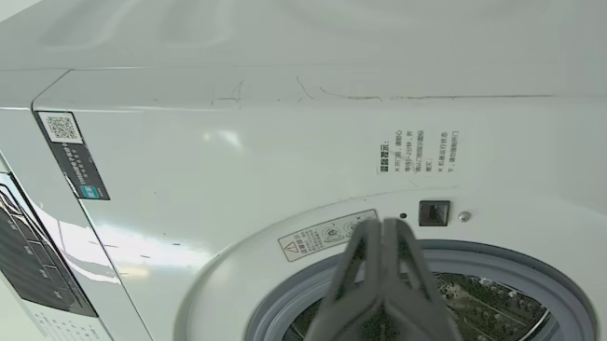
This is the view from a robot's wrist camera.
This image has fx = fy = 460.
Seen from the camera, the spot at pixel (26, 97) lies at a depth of 30.7 centimetres.
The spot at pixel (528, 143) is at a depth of 26.3 centimetres.
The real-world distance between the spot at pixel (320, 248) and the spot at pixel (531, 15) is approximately 25.9 centimetres.
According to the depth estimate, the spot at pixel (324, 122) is 27.4 centimetres from the camera.
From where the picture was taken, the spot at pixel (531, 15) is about 36.9 centimetres away.
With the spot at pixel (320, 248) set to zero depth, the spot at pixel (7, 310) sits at 96.0 centimetres.
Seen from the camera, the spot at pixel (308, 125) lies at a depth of 27.6 centimetres.
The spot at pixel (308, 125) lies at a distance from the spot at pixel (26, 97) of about 17.2 centimetres.
